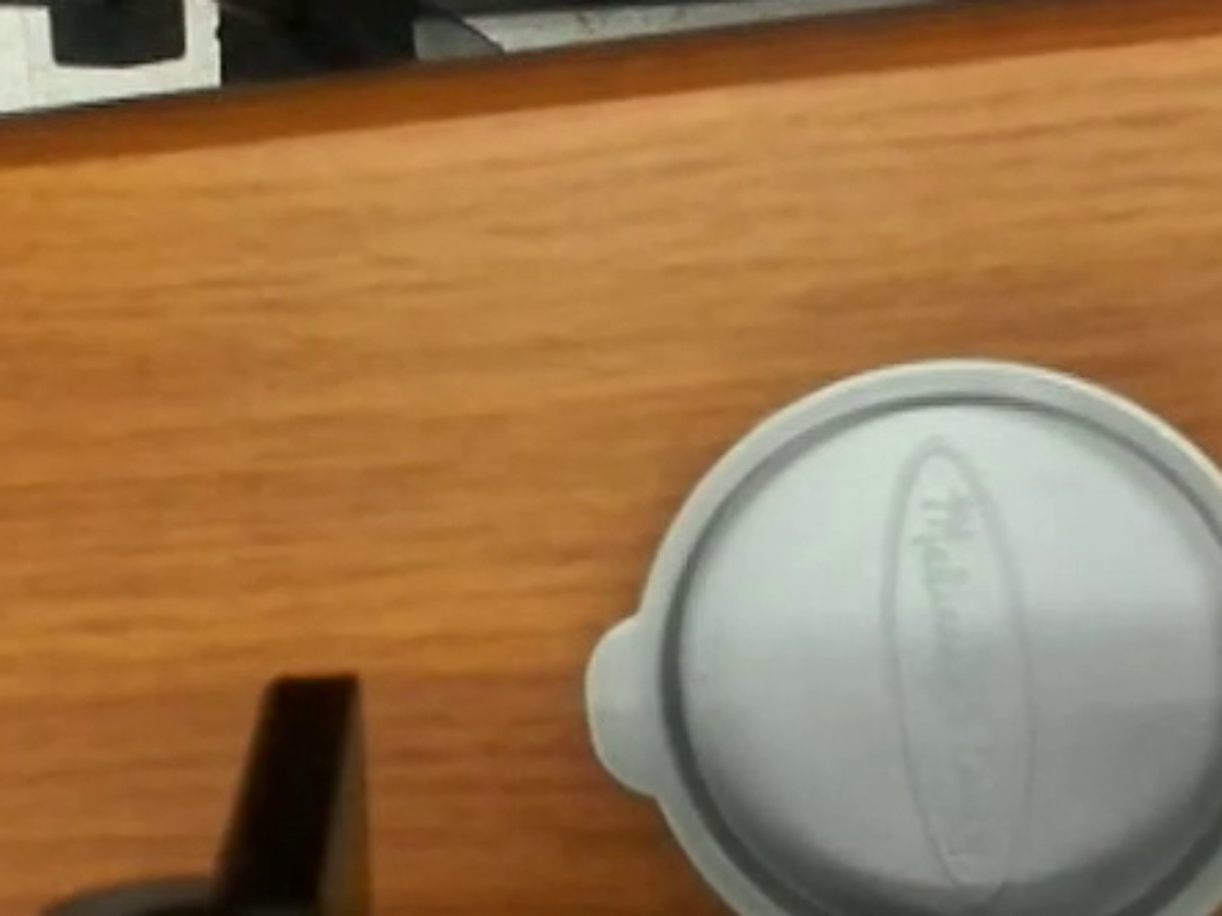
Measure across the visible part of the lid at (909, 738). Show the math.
True size ≈ 6.5 cm
Endpoints: (728, 904), (1212, 464)
Size in pixels = √((1212 - 728)² + (904 - 464)²) = 654 px
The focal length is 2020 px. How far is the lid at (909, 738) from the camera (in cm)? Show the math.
Distance = focal length · true size / size in pixels = 2020 · 6.5 / 654 = 20.1 cm
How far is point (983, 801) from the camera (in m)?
0.206
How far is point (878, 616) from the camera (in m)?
0.206
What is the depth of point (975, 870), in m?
0.206
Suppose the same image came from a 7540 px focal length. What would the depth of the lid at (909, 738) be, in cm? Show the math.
Distance = focal length · true size / size in pixels = 7540 · 6.5 / 654 = 74.9 cm
